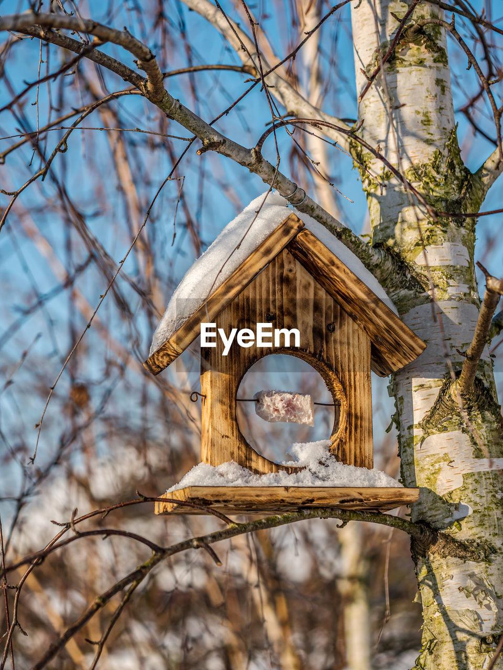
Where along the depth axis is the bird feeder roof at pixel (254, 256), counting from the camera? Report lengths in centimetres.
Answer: I'd say 82.3 centimetres.
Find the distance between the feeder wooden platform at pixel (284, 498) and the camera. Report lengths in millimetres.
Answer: Depth: 761 millimetres.
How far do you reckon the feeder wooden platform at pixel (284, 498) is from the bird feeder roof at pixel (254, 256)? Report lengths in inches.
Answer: roughly 8.3 inches
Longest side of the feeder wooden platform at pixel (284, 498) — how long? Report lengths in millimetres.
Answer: Maybe 213 millimetres.
